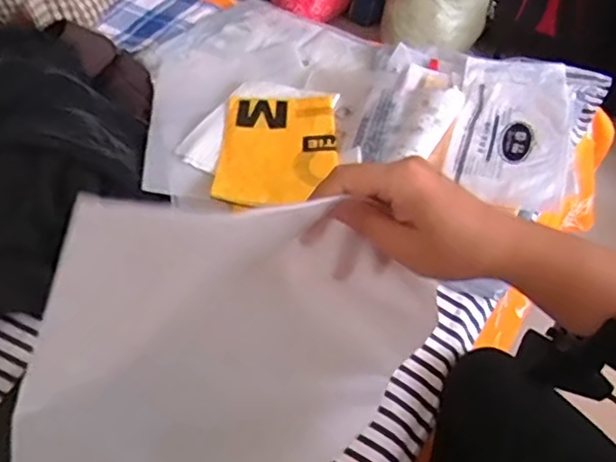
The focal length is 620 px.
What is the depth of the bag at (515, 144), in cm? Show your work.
Opposite edges: (513, 60), (513, 211)
Physical span ≈ 23.6 cm
Span in pixels = 211 − 60 = 151 px
Distance = focal length × physical span ÷ span in pixels = 620 × 23.6 ÷ 151 = 96.9 cm
